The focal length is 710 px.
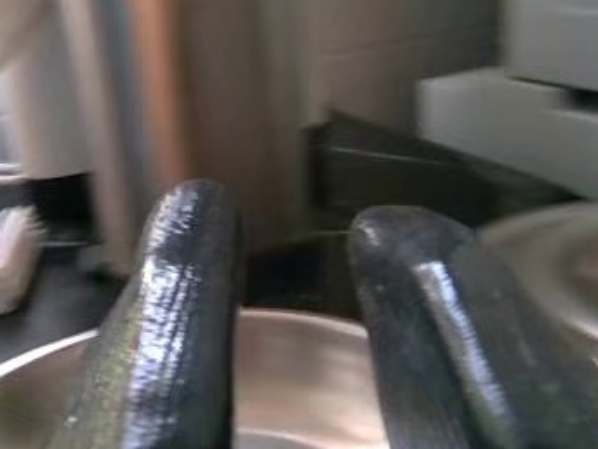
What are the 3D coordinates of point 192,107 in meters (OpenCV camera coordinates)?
(-0.050, -0.055, 0.318)

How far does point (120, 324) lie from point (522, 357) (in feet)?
0.122

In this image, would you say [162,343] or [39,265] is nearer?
[162,343]

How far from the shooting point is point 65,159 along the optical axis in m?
0.423

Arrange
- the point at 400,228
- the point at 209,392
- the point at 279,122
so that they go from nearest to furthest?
1. the point at 209,392
2. the point at 400,228
3. the point at 279,122

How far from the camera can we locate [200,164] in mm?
328

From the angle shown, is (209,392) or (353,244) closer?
(209,392)

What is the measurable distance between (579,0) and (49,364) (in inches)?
15.63

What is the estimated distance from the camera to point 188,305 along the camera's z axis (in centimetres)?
6.8

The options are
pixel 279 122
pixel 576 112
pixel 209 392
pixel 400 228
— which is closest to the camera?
pixel 209 392

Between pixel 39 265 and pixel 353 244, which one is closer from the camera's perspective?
pixel 353 244

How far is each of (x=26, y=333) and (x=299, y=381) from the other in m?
0.156

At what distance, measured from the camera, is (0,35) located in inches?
14.58

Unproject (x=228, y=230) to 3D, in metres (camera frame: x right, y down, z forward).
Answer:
(-0.009, 0.001, 0.086)

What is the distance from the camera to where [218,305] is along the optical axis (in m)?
0.070

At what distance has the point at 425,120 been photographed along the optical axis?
618 mm

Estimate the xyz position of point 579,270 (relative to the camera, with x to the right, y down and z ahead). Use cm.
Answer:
(9.6, 1.6, 25.5)

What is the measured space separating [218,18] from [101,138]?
0.078 meters

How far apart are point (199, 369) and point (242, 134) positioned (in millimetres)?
279

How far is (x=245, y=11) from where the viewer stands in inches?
12.33

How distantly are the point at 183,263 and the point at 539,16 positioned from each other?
47.4 centimetres

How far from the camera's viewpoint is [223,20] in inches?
12.21

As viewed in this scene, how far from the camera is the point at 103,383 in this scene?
0.060 meters
